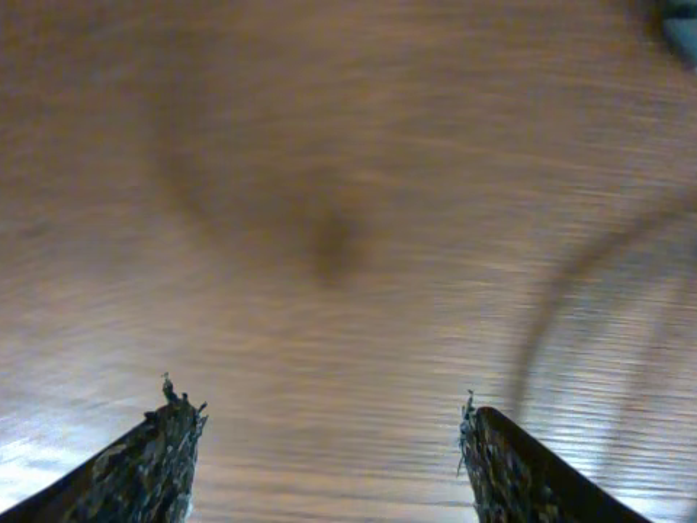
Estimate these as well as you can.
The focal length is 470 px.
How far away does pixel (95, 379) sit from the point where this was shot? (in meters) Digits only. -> 0.133
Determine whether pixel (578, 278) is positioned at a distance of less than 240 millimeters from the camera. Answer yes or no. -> yes
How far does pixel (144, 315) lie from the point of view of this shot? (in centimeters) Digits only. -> 13.0
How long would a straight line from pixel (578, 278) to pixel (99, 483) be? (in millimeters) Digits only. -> 122
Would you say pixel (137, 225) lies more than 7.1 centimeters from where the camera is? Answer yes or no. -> yes
